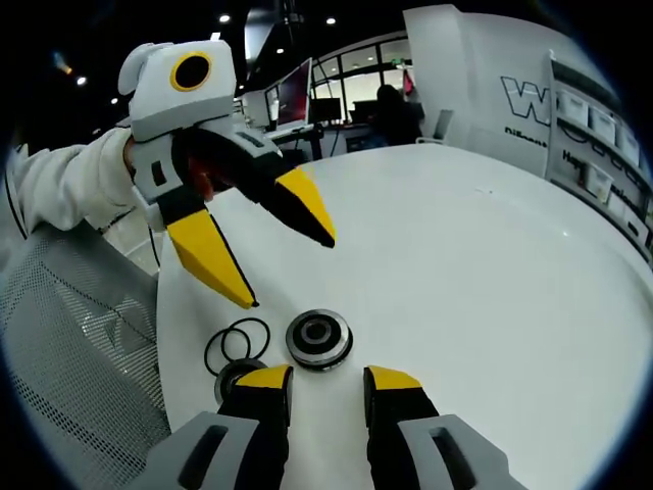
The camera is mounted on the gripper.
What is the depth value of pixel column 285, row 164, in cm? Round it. ~12 cm.
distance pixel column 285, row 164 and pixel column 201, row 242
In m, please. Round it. ~0.07 m.
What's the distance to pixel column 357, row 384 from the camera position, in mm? ~123 mm.
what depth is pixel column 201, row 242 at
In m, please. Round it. ~0.08 m.
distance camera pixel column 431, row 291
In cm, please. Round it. ~18 cm.
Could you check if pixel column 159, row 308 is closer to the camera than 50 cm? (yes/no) Yes.
